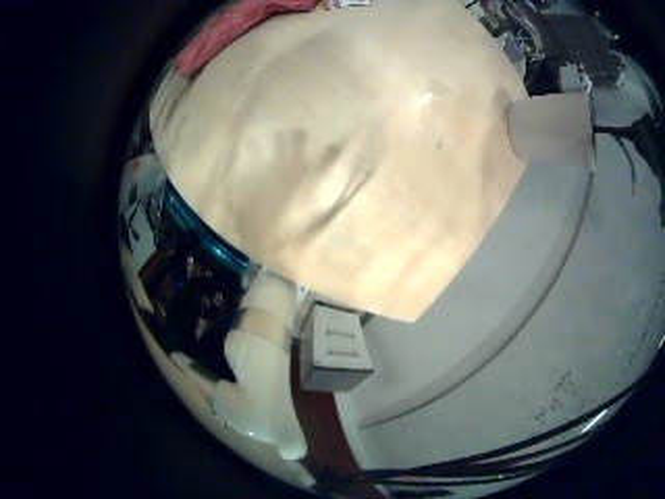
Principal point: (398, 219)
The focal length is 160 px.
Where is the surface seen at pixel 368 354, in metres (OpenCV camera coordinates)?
(-0.185, 0.865, 0.792)

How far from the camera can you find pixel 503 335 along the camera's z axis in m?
0.432

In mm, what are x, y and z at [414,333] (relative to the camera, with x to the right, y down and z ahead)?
(90, 613, 720)

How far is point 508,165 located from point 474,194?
0.142 metres

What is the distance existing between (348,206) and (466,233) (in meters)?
0.259

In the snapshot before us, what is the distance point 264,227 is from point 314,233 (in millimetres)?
79

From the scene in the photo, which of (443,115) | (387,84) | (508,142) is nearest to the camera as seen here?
(387,84)

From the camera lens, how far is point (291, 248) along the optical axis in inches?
8.35

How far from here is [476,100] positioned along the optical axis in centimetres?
25.1

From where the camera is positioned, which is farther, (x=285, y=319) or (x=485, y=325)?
(x=485, y=325)

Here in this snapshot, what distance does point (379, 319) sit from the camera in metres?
0.968

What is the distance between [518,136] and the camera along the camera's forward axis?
0.273 metres

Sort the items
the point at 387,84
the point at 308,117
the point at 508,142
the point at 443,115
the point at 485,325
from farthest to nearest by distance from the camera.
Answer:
1. the point at 485,325
2. the point at 508,142
3. the point at 443,115
4. the point at 387,84
5. the point at 308,117

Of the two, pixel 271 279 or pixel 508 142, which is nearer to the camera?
pixel 271 279

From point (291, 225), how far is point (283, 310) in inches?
5.20

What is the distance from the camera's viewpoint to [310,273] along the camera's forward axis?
233 mm

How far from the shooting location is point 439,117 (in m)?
0.237

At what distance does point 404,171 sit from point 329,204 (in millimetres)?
127

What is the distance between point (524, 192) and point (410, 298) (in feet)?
2.571

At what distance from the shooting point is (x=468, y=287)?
661mm

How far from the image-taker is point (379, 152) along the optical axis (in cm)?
22.1

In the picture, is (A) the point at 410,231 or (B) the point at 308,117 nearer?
(B) the point at 308,117

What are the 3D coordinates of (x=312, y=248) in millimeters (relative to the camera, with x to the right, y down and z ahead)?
(-134, 45, 225)
